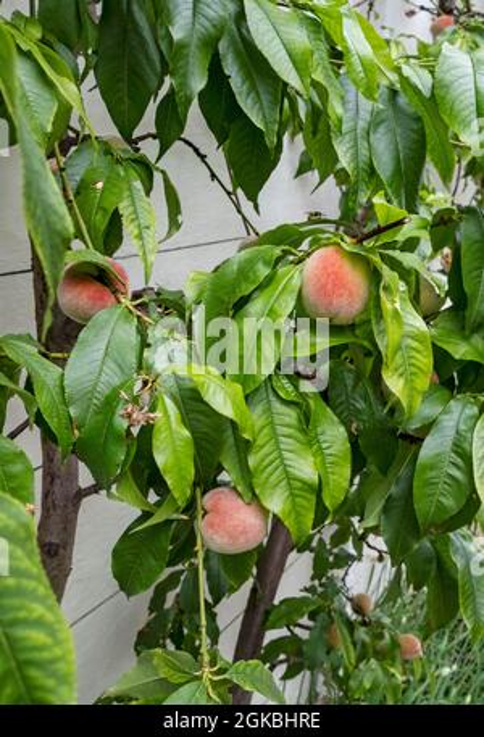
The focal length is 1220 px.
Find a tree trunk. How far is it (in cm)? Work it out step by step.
Pixel: (52, 462)
Edge pixels: (33, 252), (58, 597)
Apparent size = sqrt((58 - 33)^2 + (597 - 252)^2) = 346 px
Actual size: about 34.1 cm
Depth = focal length * actual size / apparent size = 1220 * 34.1 / 346 = 120.2 cm
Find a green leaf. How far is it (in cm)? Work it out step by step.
Pixel: (283, 462)
Edge pixels: (265, 381), (300, 541)
Apparent size = sqrt((300 - 265)^2 + (541 - 381)^2) = 164 px
Actual size: about 12.6 cm
Depth = focal length * actual size / apparent size = 1220 * 12.6 / 164 = 93.7 cm
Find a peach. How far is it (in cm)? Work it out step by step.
Pixel: (336, 284)
Edge pixels: (333, 245), (339, 324)
Apparent size = sqrt((339 - 333)^2 + (324 - 245)^2) = 79 px
Actual size: about 6.1 cm
Depth = focal length * actual size / apparent size = 1220 * 6.1 / 79 = 94.2 cm
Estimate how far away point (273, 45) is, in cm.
93.6
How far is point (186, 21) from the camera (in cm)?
93.9
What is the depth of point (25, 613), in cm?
59.3
